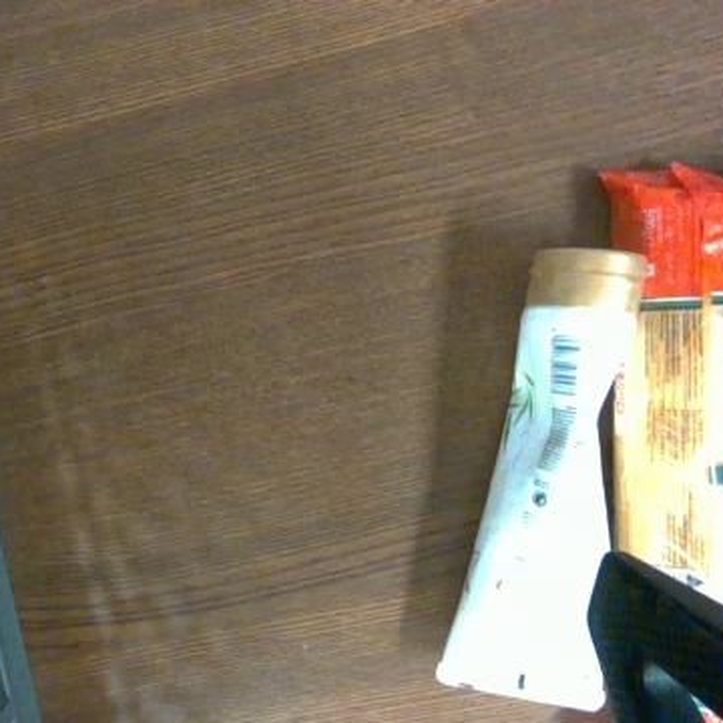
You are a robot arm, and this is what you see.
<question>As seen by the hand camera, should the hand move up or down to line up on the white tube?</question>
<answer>Shift down.</answer>
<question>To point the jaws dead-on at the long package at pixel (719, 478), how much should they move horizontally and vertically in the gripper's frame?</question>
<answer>The sideways and vertical offset from the gripper's axis to the long package at pixel (719, 478) is 7.8 in to the right and 3.9 in down.</answer>
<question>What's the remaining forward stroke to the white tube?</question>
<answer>5.8 in more.</answer>
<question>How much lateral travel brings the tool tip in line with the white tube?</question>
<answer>Roughly 4.6 in to the right for the white tube.</answer>
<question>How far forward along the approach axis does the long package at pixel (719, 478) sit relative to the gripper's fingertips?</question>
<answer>Approx. 6.5 in.</answer>
